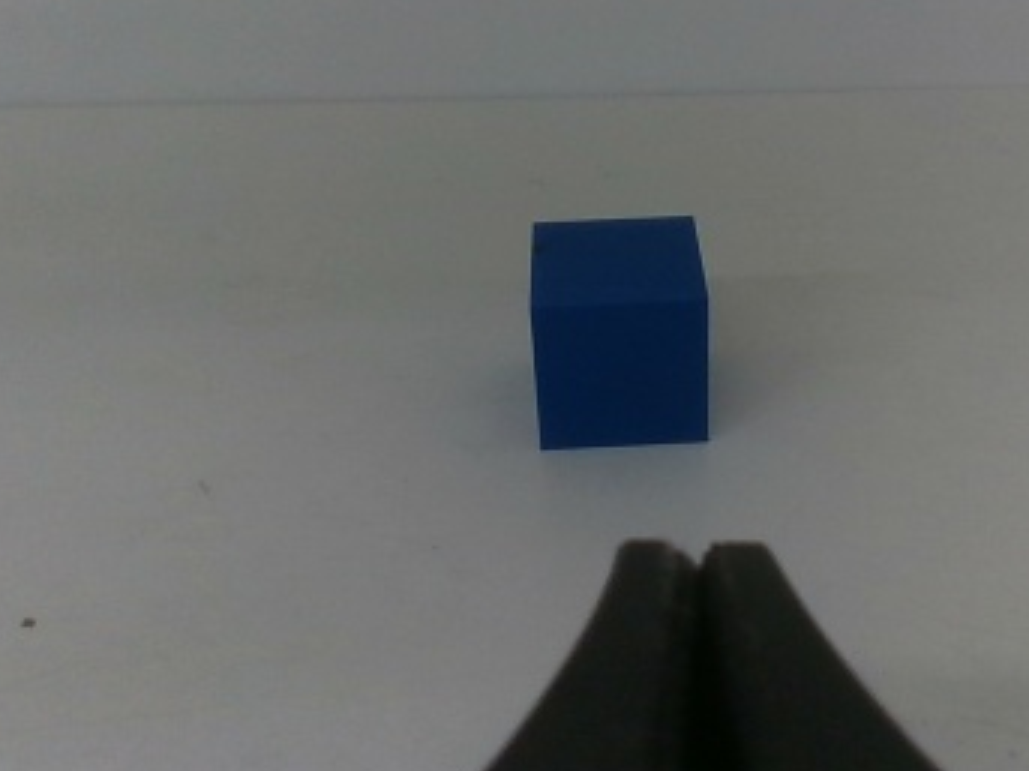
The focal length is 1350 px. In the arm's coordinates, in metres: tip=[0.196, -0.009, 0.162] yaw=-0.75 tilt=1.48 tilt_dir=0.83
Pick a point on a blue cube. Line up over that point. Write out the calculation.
Blue cube: at (619, 328)
Where the gripper would land: below the image
Gap right in the image ≈ -0.012 m
Gap up in the image ≈ 0.246 m
Image right, in the arm's axes = (cos(yaw), sin(yaw)) = (cos(-0.75), sin(-0.75)) = (0.732, -0.682)
Image up, in the arm's axes = (-sin(yaw), cos(yaw)) = (0.682, 0.732)
Move = gap right * image right + gap up * image up = -0.012 * (0.732, -0.682) + 0.246 * (0.682, 0.732) = (0.159, 0.188) m
Goal = tip + move = (0.196, -0.009) + (0.159, 0.188) = (0.355, 0.179) m
Distance to move = sqrt(0.159^2 + 0.188^2) = 0.246 m
Lined up to begin with (within 0.02 m)? 0.246 >= 0.02, so no
